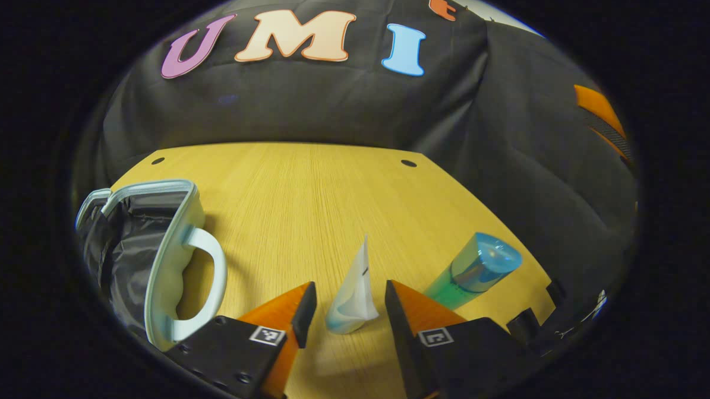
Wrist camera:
Point x=303, y=120 has a depth from the camera of 0.549 meters.
The distance from the camera to point x=476, y=151 is 0.643 meters.
Along the camera's viewing axis, point x=381, y=205 is 0.360 meters out.
Point x=317, y=330 has a depth from the camera of 0.145 meters.
Out of point x=451, y=332 and point x=436, y=193, closest to the camera is point x=451, y=332.
Seen from the camera, point x=226, y=144 lies at a depth of 0.506 meters.
